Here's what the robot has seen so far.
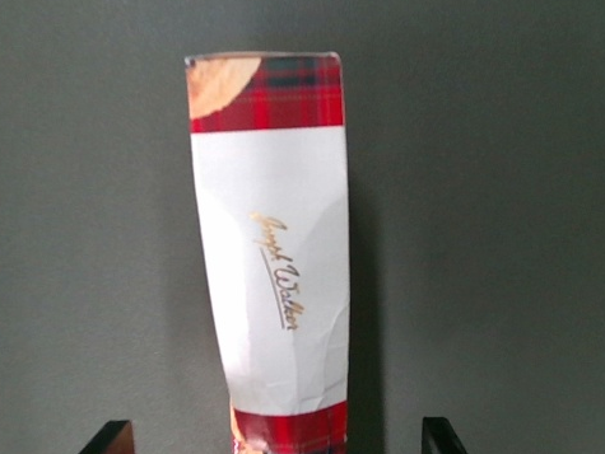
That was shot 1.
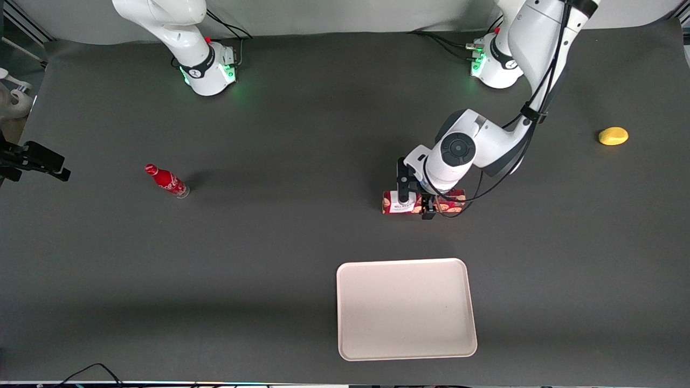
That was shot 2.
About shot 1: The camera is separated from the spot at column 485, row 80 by 211 mm.
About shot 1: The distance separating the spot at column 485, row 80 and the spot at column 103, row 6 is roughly 160 mm.
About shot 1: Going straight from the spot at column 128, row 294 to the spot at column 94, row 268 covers 17 mm.
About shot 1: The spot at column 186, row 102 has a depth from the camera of 208 mm.
